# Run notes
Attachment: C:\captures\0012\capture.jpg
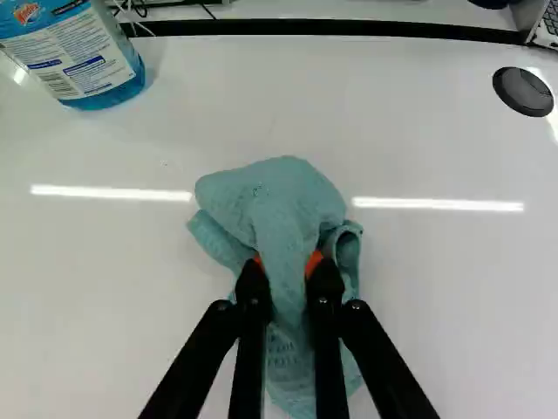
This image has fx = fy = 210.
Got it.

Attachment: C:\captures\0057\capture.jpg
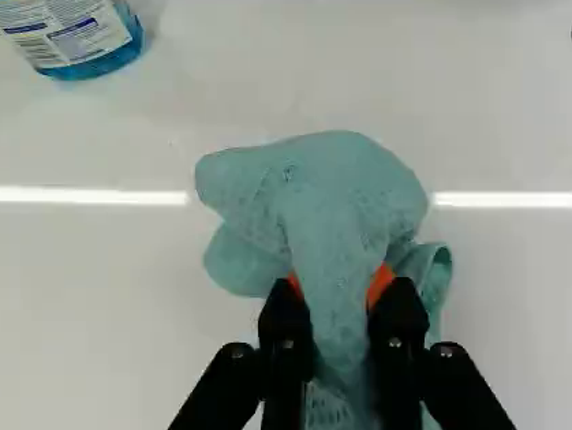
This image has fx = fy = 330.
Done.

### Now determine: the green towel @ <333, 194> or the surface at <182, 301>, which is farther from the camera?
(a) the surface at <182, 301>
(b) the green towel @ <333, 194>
(a)

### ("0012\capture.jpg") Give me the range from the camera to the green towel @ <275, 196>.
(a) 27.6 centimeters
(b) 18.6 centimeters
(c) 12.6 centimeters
(c)

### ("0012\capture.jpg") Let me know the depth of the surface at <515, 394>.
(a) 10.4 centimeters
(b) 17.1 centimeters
(b)

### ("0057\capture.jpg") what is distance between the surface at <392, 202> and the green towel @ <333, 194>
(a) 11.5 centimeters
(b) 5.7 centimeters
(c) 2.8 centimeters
(c)

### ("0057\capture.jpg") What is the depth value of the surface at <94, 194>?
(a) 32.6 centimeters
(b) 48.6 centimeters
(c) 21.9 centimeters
(a)

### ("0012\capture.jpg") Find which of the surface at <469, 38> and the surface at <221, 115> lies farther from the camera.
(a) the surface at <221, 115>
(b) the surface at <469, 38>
(b)

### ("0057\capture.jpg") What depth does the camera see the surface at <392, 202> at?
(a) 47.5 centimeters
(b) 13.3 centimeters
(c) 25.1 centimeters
(b)

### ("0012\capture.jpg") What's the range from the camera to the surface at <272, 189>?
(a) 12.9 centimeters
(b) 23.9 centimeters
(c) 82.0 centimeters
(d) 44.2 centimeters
(a)

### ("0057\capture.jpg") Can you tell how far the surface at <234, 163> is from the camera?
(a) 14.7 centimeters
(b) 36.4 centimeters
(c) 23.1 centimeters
(a)

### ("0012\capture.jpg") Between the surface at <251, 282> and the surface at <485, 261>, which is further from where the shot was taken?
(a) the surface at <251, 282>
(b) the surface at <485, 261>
(b)

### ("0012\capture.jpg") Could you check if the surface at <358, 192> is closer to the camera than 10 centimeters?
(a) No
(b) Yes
(a)

